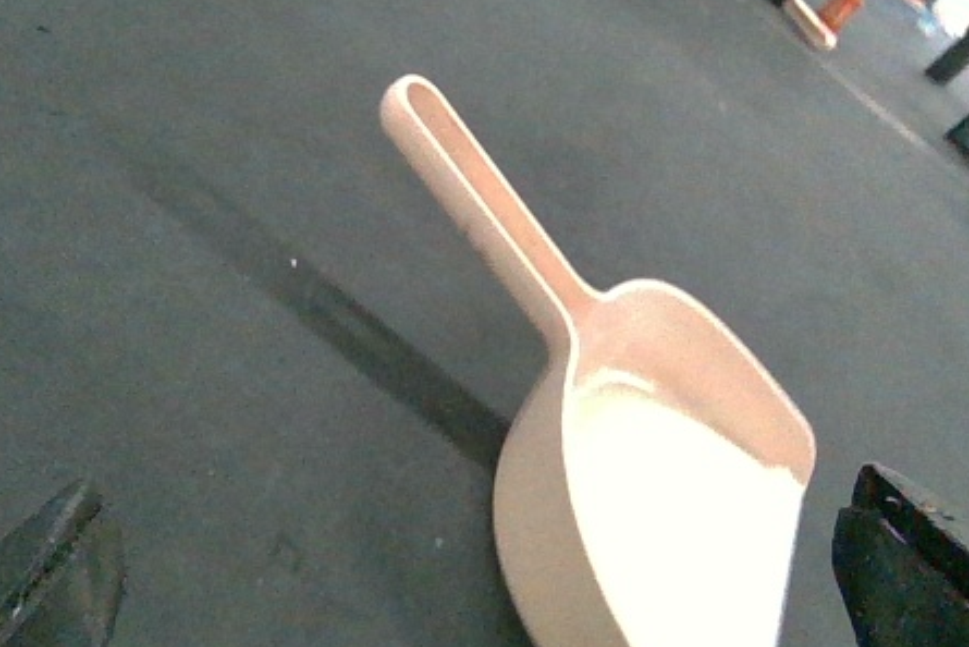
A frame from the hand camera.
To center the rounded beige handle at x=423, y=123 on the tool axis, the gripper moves 0.1 in to the left and 2.2 in down.
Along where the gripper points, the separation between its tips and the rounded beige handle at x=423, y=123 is 10.2 in.
